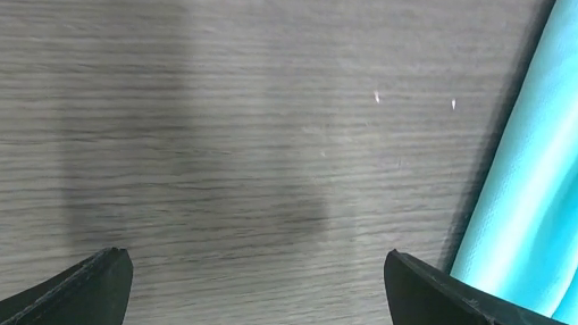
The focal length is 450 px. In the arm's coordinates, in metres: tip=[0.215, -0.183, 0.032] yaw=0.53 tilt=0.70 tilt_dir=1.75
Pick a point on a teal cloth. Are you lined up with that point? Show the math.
Teal cloth: at (544, 248)
Going straight down, the gripper lands at: (242, 245)
Error right in the image ≈ 0.134 m
Error up in the image ≈ -0.009 m
Image right, in the arm's axes = (cos(yaw), sin(yaw)) = (cos(0.53), sin(0.53)) = (0.863, 0.506)
Image up, in the arm's axes = (-sin(yaw), cos(yaw)) = (-0.506, 0.863)
Move = error right × image right + error up × image up = 0.134 × (0.863, 0.506) + (-0.009) × (-0.506, 0.863) = (0.120, 0.060) m
Target = tip + move = (0.215, -0.183) + (0.120, 0.060) = (0.335, -0.123) m
Length of the move = √(0.120² + 0.060²) = 0.134 m
Lined up (within 0.02 m)? 0.134 ≥ 0.02, so no
